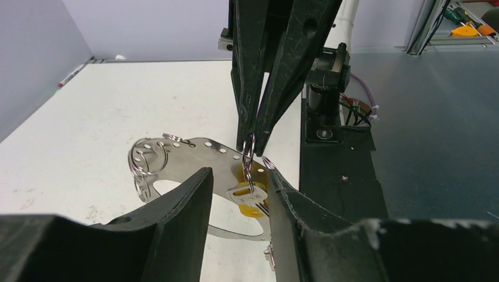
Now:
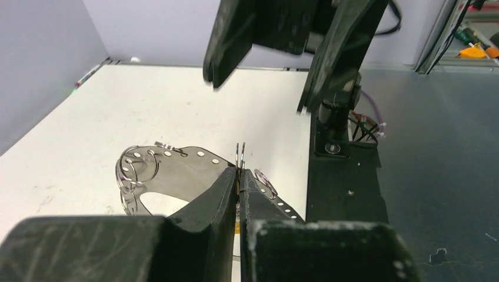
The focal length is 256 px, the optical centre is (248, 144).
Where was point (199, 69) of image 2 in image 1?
[185, 63]
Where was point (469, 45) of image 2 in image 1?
[461, 24]
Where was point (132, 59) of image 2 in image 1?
[116, 57]
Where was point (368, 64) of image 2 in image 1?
[358, 48]
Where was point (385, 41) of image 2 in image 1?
[374, 25]
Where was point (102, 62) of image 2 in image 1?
[86, 62]
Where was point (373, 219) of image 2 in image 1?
[370, 204]
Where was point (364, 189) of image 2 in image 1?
[359, 173]
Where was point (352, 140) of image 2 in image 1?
[344, 125]
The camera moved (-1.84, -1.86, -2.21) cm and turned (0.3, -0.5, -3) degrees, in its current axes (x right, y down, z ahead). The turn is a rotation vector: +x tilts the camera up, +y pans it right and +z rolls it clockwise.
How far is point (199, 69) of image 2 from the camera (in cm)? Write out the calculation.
Same point in image 1: (185, 63)
Lens distortion: small
Corrected for the turn = (185, 63) rotated by (-0.3, 0.5, 3) degrees = (192, 62)
Parallax in x = 192 - 199 = -7 px, too small to triangulate
Estimated depth ≈ 80.5 cm
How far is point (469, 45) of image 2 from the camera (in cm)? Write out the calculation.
Same point in image 1: (461, 24)
Lens distortion: small
Corrected for the turn = (461, 24) rotated by (-0.3, 0.5, 3) degrees = (470, 36)
Parallax in y = 36 - 45 = -9 px, too small to triangulate
Estimated depth ≈ 82.8 cm
